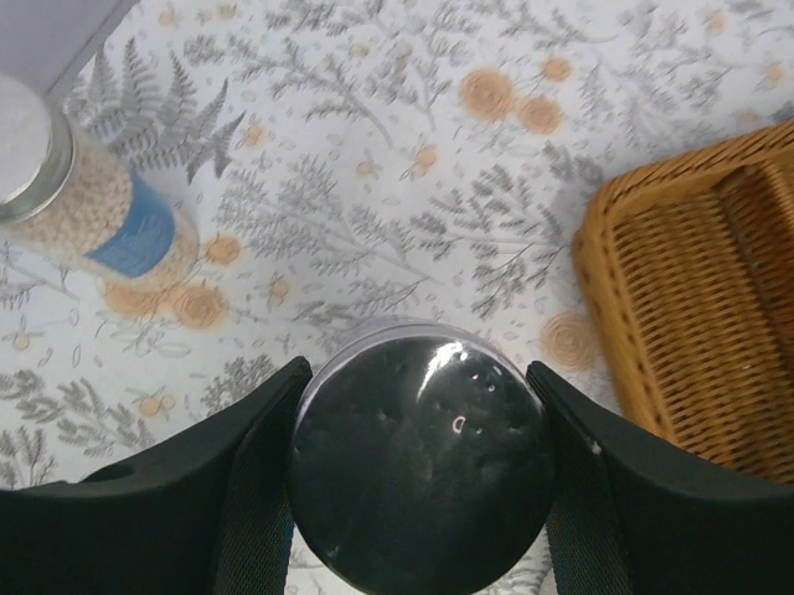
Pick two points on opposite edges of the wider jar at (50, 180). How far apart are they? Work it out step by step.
True size ≈ 5.4 cm
Opposite edges: (20, 242), (78, 126)
Size in the image = sqrt((78 - 20)^2 + (242 - 126)^2) = 130 px
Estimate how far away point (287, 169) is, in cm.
35.7
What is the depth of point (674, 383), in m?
0.341
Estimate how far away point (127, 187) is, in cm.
25.1
